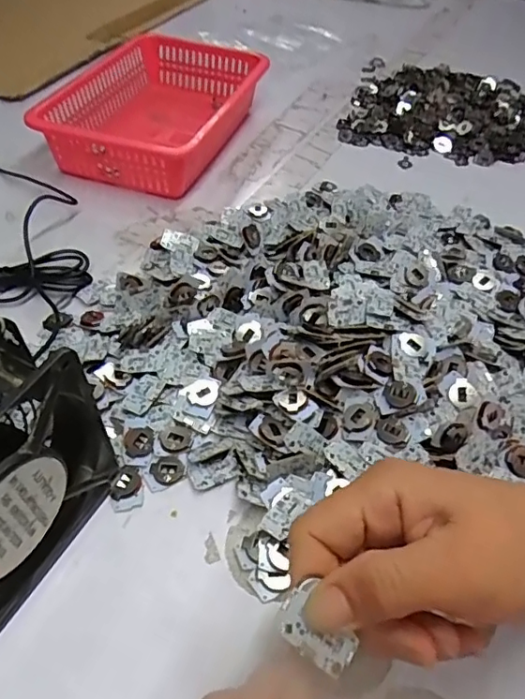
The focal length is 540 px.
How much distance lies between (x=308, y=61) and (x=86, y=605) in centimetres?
77.6

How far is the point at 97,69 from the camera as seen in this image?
0.590m

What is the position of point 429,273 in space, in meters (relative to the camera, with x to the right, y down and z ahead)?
(0.129, -0.059, 0.415)

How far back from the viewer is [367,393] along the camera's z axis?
1.117ft

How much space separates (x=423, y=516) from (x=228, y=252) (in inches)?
11.50

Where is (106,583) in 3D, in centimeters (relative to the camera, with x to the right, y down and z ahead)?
(-8.2, 12.3, 28.3)

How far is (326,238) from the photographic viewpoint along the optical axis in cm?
44.7

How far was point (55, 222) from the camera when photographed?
1.617ft

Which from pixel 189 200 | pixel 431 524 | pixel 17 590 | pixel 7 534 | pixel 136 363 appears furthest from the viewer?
pixel 189 200

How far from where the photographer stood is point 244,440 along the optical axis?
33.4 centimetres

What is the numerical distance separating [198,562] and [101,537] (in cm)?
5.6

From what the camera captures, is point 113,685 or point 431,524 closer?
point 431,524

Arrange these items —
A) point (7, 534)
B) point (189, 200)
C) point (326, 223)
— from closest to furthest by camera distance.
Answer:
point (7, 534) < point (326, 223) < point (189, 200)

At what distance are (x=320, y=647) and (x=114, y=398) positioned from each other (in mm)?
212

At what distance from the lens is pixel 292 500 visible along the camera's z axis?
295 mm

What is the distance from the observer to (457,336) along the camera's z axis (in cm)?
38.1

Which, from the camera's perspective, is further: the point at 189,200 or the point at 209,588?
the point at 189,200

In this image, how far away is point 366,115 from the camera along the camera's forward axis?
65.9cm

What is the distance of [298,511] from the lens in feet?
0.952

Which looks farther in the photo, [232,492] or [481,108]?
[481,108]

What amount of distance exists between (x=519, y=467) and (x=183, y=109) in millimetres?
556

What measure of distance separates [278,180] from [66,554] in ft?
1.348

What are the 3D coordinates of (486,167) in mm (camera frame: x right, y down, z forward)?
(248, -202, 596)
